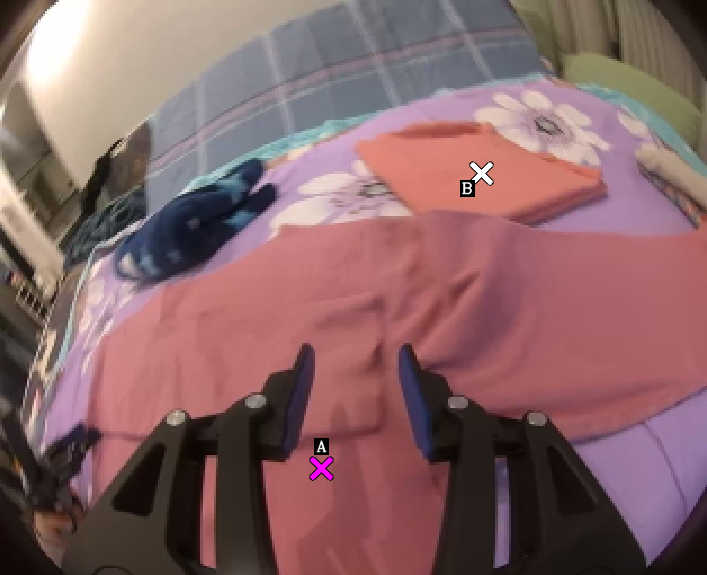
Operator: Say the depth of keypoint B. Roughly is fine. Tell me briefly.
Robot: Looks like 22 cm.
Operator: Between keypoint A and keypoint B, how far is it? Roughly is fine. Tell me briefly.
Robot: 26 cm
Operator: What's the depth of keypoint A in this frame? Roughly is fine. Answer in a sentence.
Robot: I'd say 12 cm.
